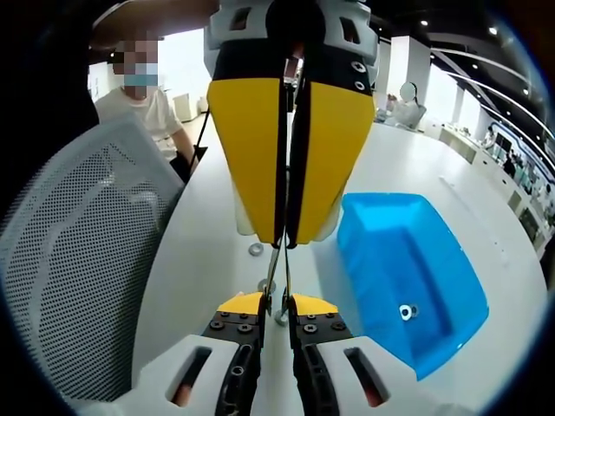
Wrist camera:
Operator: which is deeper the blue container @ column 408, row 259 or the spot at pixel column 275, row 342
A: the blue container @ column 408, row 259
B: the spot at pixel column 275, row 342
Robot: A
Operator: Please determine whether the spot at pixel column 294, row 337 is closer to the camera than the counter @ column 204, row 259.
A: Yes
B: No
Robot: A
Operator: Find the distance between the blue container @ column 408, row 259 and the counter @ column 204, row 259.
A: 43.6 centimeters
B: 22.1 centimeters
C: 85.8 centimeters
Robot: B
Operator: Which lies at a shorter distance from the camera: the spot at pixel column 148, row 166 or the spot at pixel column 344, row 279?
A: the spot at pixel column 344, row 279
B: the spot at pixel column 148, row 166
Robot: A
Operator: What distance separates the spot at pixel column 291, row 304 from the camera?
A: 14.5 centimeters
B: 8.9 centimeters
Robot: B
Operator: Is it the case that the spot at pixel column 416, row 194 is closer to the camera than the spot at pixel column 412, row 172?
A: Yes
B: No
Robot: A
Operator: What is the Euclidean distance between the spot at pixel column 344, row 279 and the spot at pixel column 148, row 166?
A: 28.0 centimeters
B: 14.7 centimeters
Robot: A
